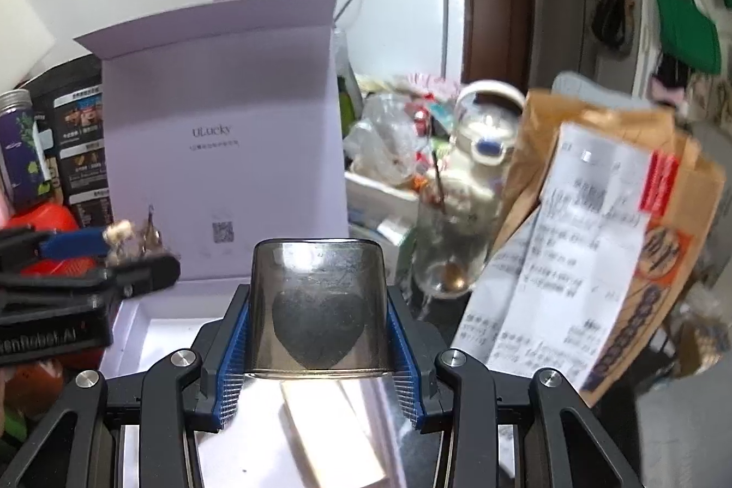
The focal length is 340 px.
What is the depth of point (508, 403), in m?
0.063
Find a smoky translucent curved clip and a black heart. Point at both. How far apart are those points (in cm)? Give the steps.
Smoky translucent curved clip: pixel (318, 295), depth ≈ 9.9 cm
Black heart: pixel (318, 330), depth ≈ 9.4 cm
Gap across the image ≈ 1.0 cm
Depth gap = 9.9 - 9.4 = 0.5 cm
Distance = sqrt(gap across the image^2 + depth gap^2) = sqrt(1.0^2 + 0.5^2) = 1.1 cm
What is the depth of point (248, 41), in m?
0.264
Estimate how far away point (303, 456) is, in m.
0.202
